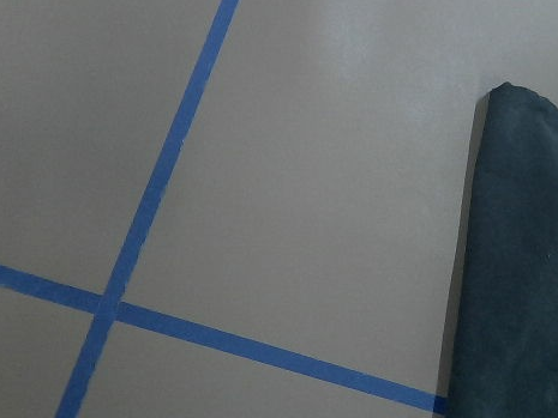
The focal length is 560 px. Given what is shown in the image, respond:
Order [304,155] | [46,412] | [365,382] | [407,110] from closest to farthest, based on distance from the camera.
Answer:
[46,412]
[365,382]
[304,155]
[407,110]

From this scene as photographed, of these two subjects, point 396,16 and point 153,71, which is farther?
point 396,16

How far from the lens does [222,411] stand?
296 mm

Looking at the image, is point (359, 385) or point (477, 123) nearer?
point (359, 385)

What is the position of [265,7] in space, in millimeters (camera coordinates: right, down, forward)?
(-9, -131, 361)

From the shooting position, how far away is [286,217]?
0.331 meters

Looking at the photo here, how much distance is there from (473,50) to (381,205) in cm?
14.9

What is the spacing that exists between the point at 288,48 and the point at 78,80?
0.422 ft

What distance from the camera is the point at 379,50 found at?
378 millimetres

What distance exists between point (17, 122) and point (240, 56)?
5.18 inches

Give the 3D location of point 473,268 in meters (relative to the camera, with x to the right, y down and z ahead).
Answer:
(0.125, 0.039, 0.351)

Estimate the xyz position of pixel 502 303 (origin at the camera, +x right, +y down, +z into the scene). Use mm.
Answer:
(142, 61, 349)

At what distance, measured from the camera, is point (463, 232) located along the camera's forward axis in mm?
362

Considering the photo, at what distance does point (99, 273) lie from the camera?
29.7 centimetres

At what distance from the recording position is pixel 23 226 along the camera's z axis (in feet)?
0.961

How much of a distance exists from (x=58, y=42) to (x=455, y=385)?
303 mm

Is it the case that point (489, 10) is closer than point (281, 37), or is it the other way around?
point (281, 37)

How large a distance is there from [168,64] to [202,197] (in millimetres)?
84

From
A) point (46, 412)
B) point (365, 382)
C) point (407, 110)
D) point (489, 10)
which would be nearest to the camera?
point (46, 412)

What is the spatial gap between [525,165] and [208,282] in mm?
232

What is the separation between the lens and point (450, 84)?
38.8 centimetres

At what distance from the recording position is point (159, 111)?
32.6 cm

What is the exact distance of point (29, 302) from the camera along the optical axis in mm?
285
